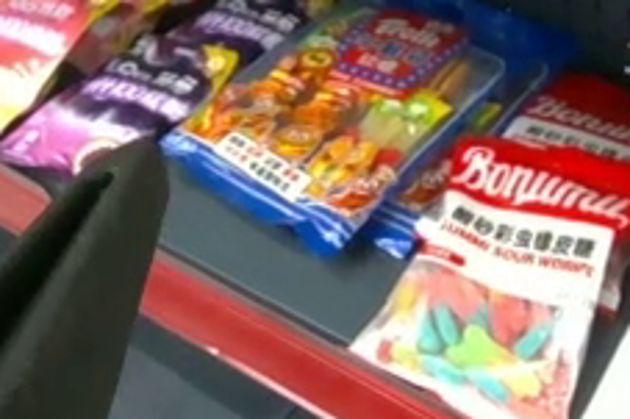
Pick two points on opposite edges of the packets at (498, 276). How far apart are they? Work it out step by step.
Real span ≈ 10.1 cm
Edge pixels: (416, 246), (595, 313)
Span in pixels = sqrt((595 - 416)^2 + (313 - 246)^2) = 191 px
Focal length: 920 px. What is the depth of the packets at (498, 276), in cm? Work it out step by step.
Distance from the camera = focal length * real span / span in pixels = 920 * 10.1 / 191 = 48.6 cm
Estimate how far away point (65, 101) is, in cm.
65.1
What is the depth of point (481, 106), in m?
0.597
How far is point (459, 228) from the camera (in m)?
0.497
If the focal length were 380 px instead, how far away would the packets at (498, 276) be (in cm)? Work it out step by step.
Distance from the camera = focal length * real span / span in pixels = 380 * 10.1 / 191 = 20.1 cm
